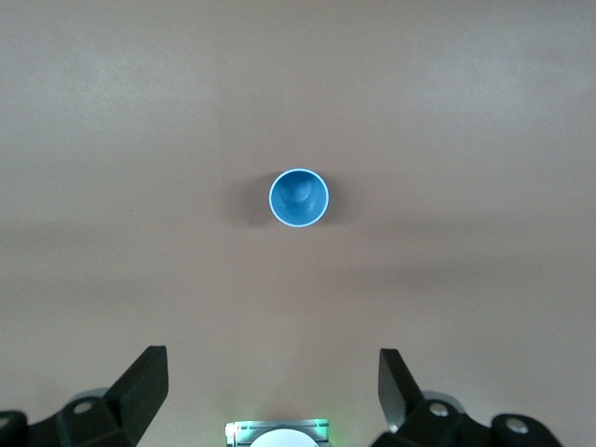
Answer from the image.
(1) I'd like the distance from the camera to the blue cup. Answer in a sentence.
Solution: The depth of the blue cup is 22.9 inches.
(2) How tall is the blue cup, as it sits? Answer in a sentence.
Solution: The blue cup rises 3.4 inches from the work surface.
